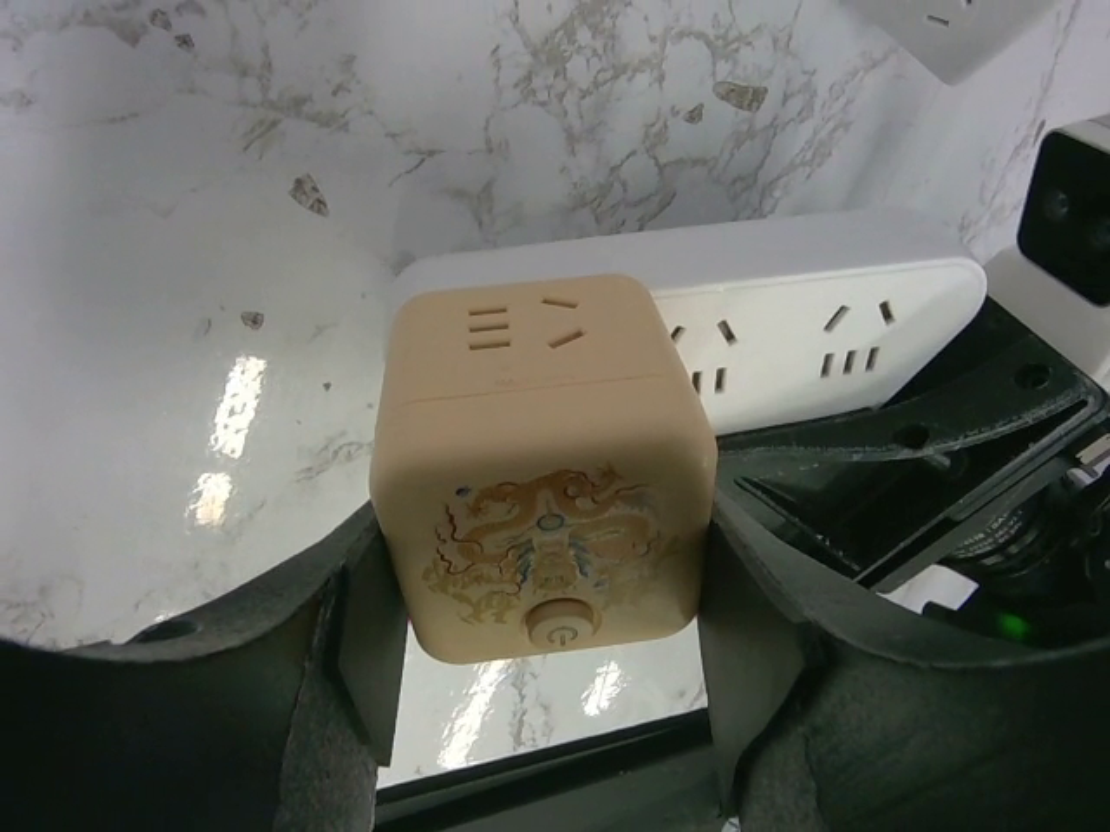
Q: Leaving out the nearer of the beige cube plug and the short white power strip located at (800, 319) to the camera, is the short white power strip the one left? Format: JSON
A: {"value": "yes"}
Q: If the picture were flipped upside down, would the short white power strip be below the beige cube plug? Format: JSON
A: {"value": "yes"}
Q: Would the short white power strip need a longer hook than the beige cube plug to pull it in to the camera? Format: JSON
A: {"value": "yes"}
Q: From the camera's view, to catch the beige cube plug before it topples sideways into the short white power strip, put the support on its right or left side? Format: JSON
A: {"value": "right"}
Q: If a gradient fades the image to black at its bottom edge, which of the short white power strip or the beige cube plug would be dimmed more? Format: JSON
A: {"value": "the beige cube plug"}
